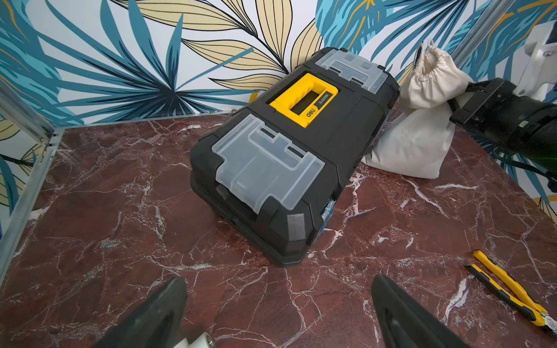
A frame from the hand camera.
The soil bag at x=421, y=135 sits 42.6 cm from the gripper's fingertips.
To line the gripper up with the black toolbox at x=286, y=168, it needs to move 1.0 cm to the right.
Depth-wise, along the approach, the black toolbox at x=286, y=168 lies in front of the fingers by 15.8 cm.
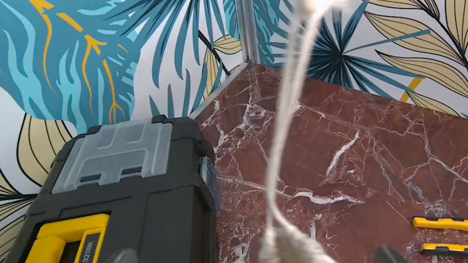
The black toolbox at x=122, y=197 sits 25.7 cm from the gripper's fingertips.
